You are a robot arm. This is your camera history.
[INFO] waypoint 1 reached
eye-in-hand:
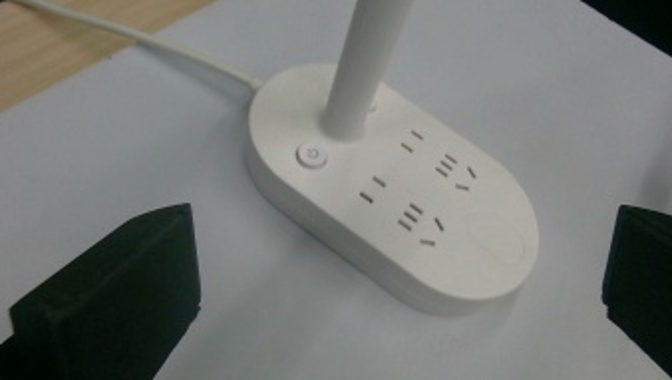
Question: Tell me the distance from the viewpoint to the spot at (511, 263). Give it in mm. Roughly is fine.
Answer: 221 mm

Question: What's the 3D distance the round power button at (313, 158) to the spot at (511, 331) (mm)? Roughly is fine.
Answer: 146 mm

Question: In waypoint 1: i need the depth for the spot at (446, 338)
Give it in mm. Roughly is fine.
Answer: 224 mm

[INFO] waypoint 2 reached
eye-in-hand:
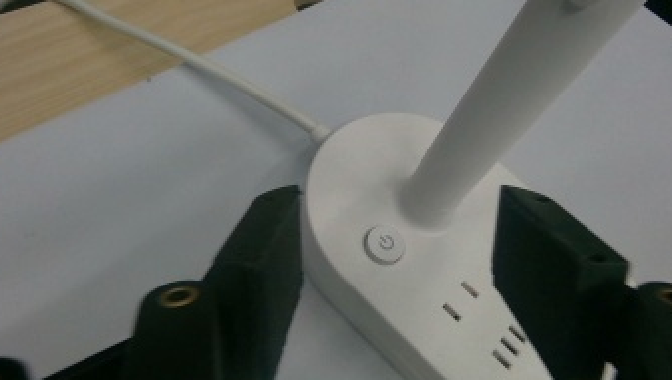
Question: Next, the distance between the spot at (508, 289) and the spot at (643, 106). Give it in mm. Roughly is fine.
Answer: 284 mm

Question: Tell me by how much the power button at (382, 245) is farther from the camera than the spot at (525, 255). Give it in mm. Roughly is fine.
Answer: 79 mm

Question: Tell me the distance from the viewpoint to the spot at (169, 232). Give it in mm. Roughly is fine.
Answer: 186 mm

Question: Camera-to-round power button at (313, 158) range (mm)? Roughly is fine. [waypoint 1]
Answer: 226 mm

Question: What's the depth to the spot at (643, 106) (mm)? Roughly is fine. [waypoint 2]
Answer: 296 mm

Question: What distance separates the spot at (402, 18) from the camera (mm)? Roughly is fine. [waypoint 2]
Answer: 288 mm

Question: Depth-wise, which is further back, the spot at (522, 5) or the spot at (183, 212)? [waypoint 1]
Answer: The spot at (522, 5)

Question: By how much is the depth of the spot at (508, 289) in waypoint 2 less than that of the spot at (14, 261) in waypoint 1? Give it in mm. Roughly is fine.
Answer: 106 mm

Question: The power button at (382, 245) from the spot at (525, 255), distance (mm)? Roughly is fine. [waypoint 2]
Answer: 82 mm

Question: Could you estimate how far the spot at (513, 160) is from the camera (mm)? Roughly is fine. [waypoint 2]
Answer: 245 mm

